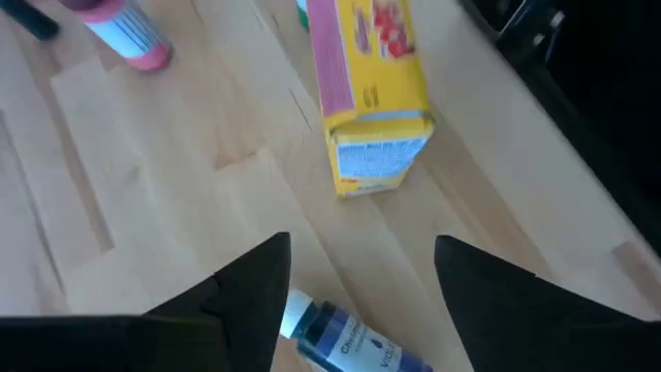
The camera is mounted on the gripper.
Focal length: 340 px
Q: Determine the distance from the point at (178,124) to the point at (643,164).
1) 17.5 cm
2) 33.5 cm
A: 2
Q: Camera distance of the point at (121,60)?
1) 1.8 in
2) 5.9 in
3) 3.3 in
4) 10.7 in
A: 4
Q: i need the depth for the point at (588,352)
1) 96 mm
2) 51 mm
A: 2
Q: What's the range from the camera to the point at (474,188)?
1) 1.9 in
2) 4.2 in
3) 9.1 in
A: 3
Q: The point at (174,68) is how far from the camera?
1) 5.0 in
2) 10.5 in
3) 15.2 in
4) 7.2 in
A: 2
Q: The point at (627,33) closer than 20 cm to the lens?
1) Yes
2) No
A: 2
